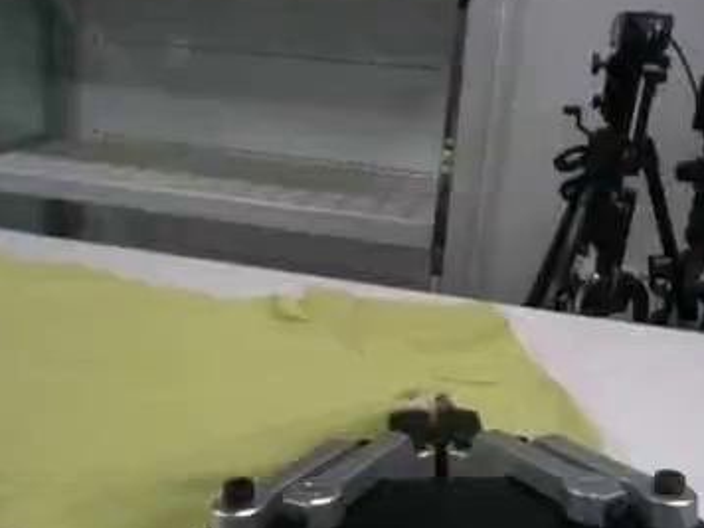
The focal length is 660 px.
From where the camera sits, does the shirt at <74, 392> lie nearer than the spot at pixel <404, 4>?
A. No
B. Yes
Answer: B.
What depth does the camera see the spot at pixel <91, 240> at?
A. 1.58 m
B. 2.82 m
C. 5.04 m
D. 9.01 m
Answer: A.
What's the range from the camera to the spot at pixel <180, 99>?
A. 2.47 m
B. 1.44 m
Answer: B.
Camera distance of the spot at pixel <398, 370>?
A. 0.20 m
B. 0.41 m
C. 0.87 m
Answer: B.
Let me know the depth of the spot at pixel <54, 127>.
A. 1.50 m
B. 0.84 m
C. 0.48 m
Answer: A.
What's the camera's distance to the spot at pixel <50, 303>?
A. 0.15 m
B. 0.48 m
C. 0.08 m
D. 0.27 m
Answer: B.
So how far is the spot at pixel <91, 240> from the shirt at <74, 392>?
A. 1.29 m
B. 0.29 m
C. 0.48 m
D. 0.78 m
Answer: A.
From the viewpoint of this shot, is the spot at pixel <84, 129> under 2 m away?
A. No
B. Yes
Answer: B.
